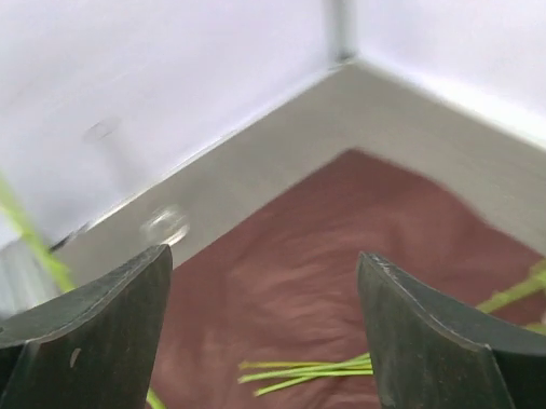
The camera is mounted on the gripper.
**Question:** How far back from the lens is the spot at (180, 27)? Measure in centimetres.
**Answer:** 69.4

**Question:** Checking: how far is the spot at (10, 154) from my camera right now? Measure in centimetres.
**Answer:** 64.8

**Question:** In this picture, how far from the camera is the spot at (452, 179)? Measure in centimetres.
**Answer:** 61.9

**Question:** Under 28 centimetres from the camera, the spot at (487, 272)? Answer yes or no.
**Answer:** No

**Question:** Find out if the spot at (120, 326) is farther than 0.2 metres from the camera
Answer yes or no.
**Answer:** No

